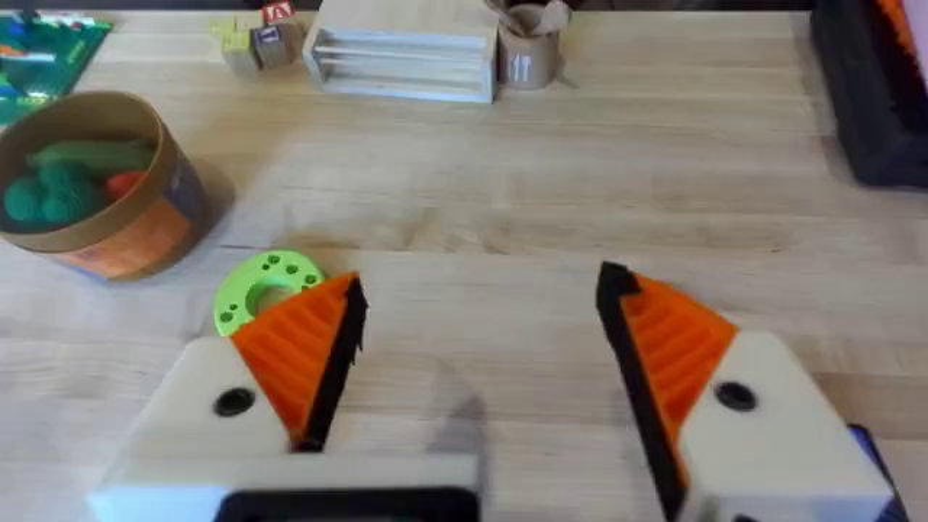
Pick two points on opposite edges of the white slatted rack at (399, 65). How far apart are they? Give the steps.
True span ≈ 18.8 cm
Edge pixels: (303, 52), (496, 52)
Span in pixels = 496 − 303 = 193 px
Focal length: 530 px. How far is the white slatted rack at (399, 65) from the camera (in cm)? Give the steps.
Distance = focal length × true span ÷ span in pixels = 530 × 18.8 ÷ 193 = 51.6 cm
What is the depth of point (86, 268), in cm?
41.5
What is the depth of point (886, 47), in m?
0.477
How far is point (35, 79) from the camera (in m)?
0.579
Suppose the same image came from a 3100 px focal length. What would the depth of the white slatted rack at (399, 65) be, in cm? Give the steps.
Distance = focal length × true span ÷ span in pixels = 3100 × 18.8 ÷ 193 = 302.0 cm
